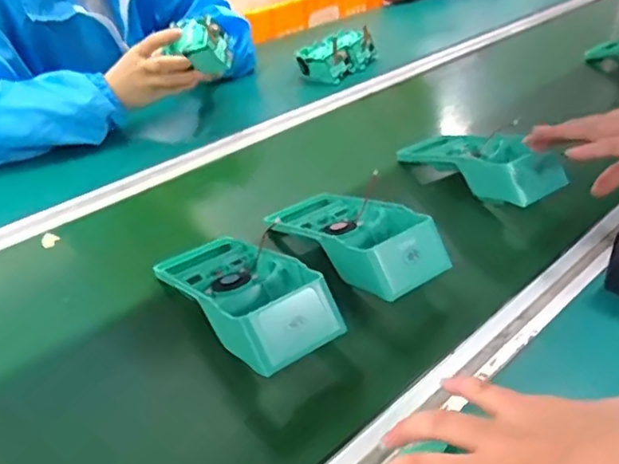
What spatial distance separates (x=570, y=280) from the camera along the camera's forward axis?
51.1cm

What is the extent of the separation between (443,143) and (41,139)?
0.485 meters

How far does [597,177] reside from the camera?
593 mm

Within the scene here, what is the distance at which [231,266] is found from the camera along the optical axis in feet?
1.748

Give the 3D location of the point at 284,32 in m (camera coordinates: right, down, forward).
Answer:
(-0.048, -0.389, 1.196)

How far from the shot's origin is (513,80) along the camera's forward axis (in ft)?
3.699

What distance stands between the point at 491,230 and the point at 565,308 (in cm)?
13.0

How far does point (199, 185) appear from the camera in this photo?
732mm

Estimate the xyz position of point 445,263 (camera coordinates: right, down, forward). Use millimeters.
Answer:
(116, 27, 503)

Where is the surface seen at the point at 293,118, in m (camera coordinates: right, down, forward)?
(-0.021, -0.156, 0.837)

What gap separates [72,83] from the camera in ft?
2.495

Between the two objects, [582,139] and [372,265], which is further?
[582,139]

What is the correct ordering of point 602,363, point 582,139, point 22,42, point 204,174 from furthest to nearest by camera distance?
point 22,42, point 204,174, point 582,139, point 602,363

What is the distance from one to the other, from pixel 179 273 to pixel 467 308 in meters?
0.253

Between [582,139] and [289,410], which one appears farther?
[582,139]

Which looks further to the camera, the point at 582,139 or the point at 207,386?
the point at 582,139

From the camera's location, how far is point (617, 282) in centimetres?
47.7

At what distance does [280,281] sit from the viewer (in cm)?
49.9

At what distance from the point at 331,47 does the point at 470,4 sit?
1.963ft

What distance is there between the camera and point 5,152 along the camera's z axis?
0.750m

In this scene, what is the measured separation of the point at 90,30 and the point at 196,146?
0.924ft

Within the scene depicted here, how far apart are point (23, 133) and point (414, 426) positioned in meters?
0.630

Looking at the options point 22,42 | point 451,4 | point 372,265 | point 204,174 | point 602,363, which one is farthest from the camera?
point 451,4
